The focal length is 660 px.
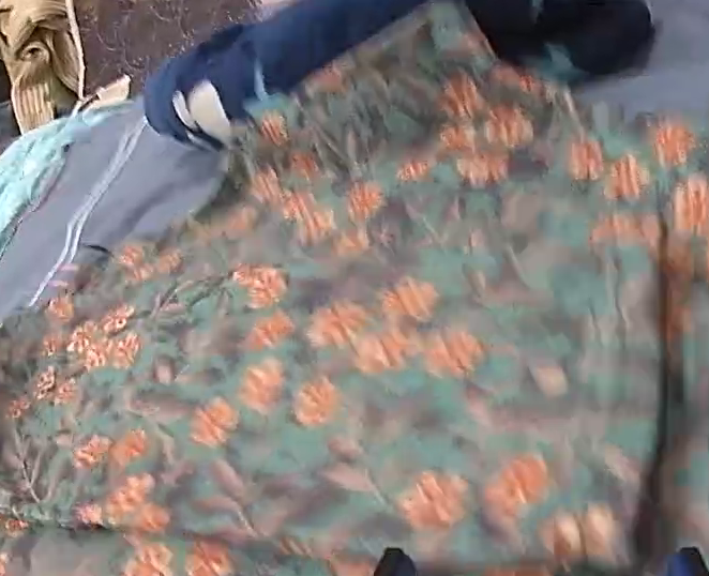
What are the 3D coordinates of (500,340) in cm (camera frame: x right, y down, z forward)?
(4.4, 1.6, 19.4)

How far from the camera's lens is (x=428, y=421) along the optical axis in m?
0.184

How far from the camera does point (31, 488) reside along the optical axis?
27.1cm

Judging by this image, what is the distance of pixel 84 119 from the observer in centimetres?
80.5

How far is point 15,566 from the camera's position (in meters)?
0.242

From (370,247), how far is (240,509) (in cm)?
11.7

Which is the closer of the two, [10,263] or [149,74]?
[10,263]

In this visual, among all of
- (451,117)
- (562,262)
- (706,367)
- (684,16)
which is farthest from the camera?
(684,16)

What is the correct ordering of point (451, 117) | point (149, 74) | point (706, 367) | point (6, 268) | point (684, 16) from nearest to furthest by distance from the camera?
point (706, 367) < point (451, 117) < point (684, 16) < point (6, 268) < point (149, 74)

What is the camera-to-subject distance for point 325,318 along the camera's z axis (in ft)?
0.810

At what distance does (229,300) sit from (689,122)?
0.207m

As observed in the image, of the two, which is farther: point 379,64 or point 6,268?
point 6,268

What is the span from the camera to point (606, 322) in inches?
6.96

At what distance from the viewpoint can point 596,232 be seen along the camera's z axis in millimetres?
212

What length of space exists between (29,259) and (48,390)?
14.35 inches

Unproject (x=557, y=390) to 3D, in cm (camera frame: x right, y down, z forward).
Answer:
(5.4, 2.7, 16.8)

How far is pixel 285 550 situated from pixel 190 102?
372 mm

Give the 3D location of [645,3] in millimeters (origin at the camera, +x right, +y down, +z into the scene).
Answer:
(163, -181, 346)

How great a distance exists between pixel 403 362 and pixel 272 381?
0.175ft

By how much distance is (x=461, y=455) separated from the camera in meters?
0.168

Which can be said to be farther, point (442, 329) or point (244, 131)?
point (244, 131)

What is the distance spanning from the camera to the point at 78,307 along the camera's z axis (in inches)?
14.99

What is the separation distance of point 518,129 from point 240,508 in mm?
182
